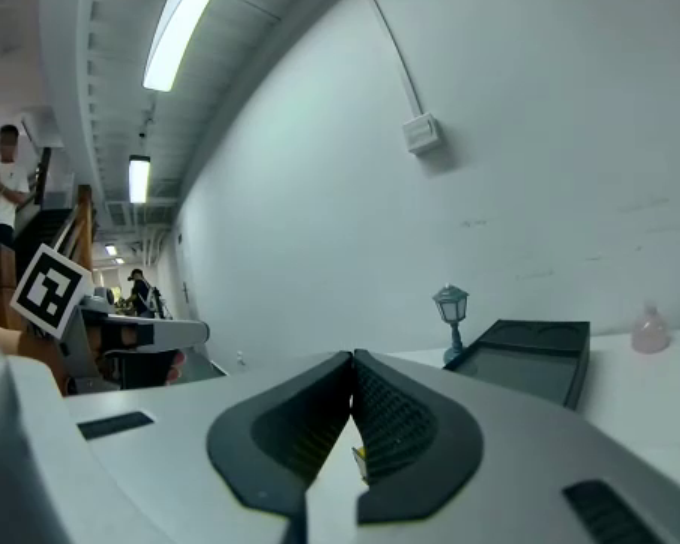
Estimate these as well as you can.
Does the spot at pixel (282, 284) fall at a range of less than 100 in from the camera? yes
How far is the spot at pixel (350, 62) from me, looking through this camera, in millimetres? 637 mm, roughly.
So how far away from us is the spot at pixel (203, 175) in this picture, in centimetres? The depth is 193.6 cm.
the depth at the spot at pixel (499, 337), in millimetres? 391 mm or so.
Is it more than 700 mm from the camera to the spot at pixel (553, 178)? no
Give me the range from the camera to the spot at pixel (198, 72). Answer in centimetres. It's about 122.2 cm away.
